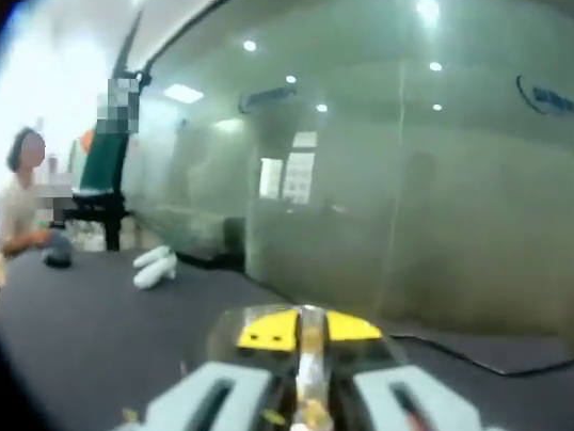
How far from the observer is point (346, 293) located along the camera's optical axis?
1.607ft

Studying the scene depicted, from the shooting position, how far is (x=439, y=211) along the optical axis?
1.196 feet

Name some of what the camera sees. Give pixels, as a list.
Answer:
- shiny QQ candy (306,387)
- black cable (504,373)
- seated person (22,201)

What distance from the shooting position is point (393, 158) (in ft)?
1.375

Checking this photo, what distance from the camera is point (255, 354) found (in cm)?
6.9

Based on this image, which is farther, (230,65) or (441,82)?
(230,65)

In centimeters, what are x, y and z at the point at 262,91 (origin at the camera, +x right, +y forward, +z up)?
(-8.7, 64.5, 40.0)

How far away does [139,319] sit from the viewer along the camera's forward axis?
29.3 cm

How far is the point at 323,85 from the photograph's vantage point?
0.514 metres

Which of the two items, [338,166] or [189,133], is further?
[189,133]

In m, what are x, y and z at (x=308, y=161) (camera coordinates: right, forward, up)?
(0.053, 0.544, 0.134)

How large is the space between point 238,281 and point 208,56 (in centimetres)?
111.6

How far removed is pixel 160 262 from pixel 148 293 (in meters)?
0.093

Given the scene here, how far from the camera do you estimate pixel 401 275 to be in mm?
411

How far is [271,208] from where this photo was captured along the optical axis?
0.626m

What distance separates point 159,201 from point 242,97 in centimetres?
77.9

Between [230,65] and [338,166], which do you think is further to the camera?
[230,65]

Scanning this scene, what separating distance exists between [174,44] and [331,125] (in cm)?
200.6
